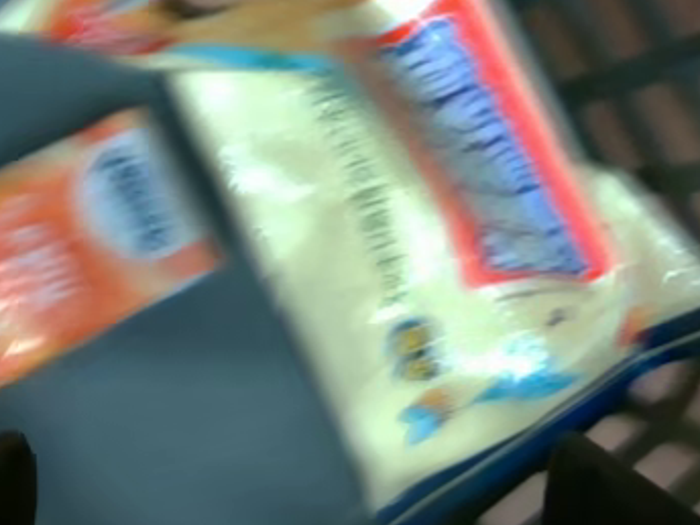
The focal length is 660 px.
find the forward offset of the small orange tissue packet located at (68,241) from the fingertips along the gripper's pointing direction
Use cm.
9.2cm
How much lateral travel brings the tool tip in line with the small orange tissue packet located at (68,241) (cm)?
left 5.8cm
